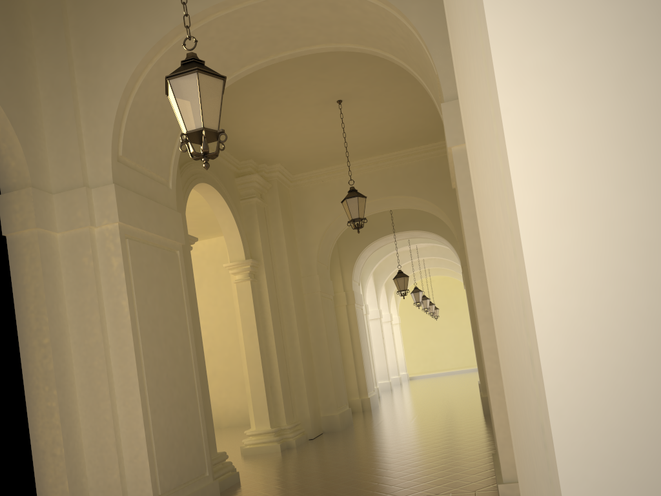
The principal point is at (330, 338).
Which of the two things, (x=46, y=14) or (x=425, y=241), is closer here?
(x=46, y=14)

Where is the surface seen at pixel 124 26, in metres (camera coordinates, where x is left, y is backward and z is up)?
(2.24, -6.17, 3.40)

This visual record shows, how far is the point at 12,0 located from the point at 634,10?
286 inches

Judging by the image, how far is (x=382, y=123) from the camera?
12.0m

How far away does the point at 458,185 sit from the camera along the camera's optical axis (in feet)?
17.4

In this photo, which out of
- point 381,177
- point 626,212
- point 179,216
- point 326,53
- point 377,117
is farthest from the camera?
point 381,177

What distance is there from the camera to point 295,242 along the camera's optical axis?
14.5 metres

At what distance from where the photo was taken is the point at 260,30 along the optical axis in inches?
256

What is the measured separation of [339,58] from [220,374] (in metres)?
12.9

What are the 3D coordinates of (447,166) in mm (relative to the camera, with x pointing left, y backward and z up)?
(-2835, -13678, 4142)

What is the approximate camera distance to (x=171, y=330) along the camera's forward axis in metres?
6.93

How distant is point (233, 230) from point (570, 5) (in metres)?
12.0

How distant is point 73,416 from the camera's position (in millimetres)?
6053

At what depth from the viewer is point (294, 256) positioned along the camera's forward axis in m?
14.2

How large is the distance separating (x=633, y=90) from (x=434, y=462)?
824 cm

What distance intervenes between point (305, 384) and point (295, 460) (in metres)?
2.97

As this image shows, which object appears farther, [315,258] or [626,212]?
[315,258]

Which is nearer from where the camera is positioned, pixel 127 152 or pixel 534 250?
pixel 534 250

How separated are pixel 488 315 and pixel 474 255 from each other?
22.5 inches

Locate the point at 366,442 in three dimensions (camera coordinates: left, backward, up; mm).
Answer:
(-746, -11764, -2160)

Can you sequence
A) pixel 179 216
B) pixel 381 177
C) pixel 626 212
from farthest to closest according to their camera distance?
pixel 381 177, pixel 179 216, pixel 626 212

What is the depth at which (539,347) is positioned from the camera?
2.85 ft

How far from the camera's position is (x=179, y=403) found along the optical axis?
6868mm
